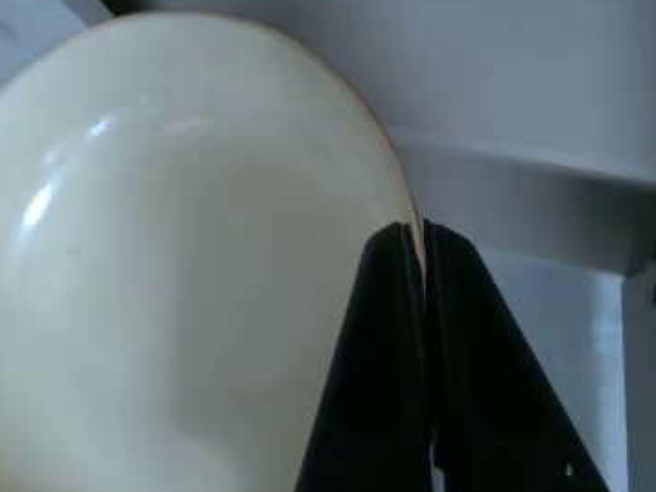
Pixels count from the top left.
Subtracting the depth of the dish near [137, 281] from that of the surface at [645, 175] gives 19.2 centimeters.
The segment joining the surface at [645, 175] and the dish near [137, 281] has a length of 32.2 centimeters.
Of the surface at [198, 448] and the surface at [632, 135], the more distant from the viewpoint is the surface at [632, 135].
